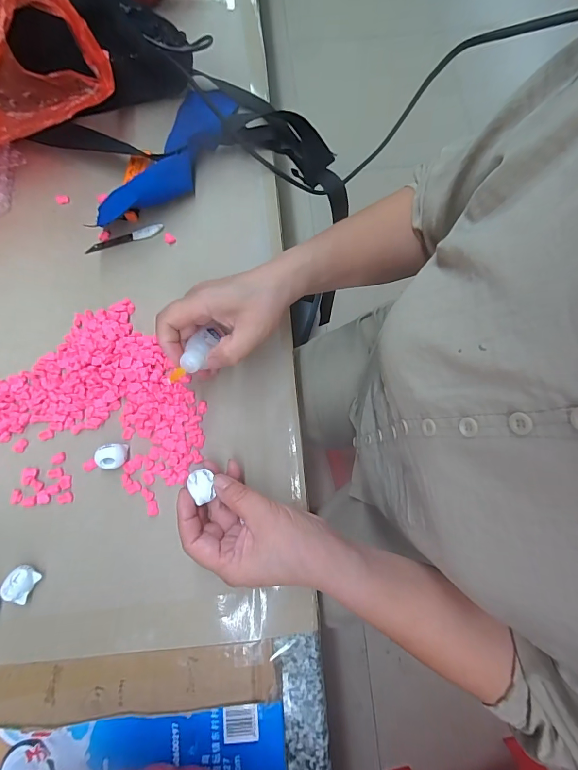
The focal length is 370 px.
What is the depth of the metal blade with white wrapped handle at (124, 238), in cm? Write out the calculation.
Opposite edges: (89, 248), (163, 229)
Physical size ≈ 8.0 cm
Apparent size = √((163 - 89)² + (248 - 229)²) = 76 px
Depth = focal length · physical size / apparent size = 370 · 8.0 / 76 = 38.9 cm
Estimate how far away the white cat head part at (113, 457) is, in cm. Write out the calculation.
Opposite edges: (93, 457), (128, 457)
Physical size ≈ 3.1 cm
Apparent size = 128 - 93 = 35 px
Depth = focal length · physical size / apparent size = 370 · 3.1 / 35 = 32.8 cm
